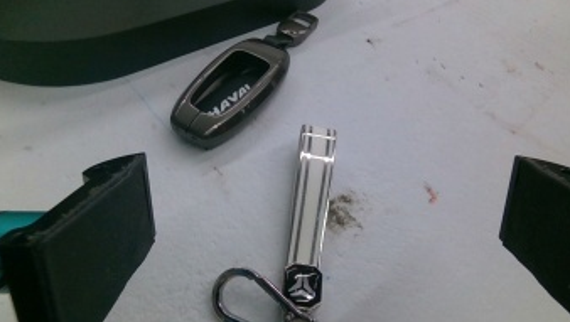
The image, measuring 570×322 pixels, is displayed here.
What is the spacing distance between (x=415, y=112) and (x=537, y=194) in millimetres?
160

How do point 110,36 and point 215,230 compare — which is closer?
point 215,230

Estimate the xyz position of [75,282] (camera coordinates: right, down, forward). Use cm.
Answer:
(-3.5, 2.0, 6.3)

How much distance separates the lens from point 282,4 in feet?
0.868

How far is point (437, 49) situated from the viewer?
28.6cm

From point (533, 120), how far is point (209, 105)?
220 millimetres

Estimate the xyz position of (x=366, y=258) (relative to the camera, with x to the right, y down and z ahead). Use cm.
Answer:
(3.8, 4.5, 16.9)

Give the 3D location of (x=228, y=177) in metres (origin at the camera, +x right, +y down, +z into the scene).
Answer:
(-0.028, 0.008, 0.185)

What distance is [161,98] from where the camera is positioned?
210 mm

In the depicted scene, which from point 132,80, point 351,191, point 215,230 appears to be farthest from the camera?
point 132,80

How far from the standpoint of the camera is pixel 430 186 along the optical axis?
20.1 centimetres

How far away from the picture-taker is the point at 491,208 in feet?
0.649

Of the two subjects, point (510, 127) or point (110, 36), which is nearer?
point (110, 36)

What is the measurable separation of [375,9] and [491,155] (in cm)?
16.2

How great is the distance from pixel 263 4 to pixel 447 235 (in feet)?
0.620

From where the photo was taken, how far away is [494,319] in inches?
6.33

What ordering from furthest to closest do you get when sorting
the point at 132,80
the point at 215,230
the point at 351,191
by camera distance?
the point at 132,80 > the point at 351,191 > the point at 215,230

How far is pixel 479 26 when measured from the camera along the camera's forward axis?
32.1 cm

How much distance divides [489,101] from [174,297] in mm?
238

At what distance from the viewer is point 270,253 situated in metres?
0.164

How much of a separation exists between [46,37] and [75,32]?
0.054 ft

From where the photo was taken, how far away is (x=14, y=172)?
0.555 ft
